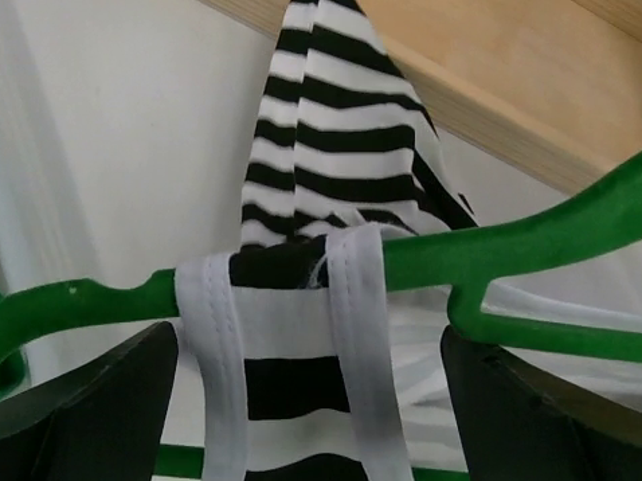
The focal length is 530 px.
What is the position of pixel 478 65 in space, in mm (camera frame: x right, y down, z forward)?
(153, -170, 518)

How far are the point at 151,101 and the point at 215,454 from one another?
34.9 centimetres

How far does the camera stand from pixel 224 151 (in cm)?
42.8

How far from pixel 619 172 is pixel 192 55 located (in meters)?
0.41

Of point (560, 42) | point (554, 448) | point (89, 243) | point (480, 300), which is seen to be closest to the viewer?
point (554, 448)

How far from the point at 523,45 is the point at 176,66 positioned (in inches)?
13.58

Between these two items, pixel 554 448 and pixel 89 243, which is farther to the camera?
pixel 89 243

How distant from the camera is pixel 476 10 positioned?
538 millimetres

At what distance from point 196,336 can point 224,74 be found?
0.37 m

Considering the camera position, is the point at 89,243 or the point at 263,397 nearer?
the point at 263,397

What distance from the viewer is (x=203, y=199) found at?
41.2 centimetres

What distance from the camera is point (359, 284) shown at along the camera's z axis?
0.378ft

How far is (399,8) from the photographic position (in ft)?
1.68

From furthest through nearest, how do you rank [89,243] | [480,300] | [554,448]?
[89,243] → [480,300] → [554,448]

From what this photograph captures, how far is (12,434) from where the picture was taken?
7.2 centimetres

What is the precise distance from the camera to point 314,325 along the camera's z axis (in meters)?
0.12

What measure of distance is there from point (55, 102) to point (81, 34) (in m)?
0.06

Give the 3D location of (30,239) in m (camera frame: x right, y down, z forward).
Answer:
(-0.206, 0.000, 0.369)

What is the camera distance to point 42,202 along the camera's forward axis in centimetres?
37.9

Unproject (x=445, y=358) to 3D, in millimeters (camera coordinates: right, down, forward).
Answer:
(35, 34, 147)

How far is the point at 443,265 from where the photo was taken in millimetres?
114

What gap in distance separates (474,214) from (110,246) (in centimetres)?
30.8

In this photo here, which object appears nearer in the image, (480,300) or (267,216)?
(480,300)
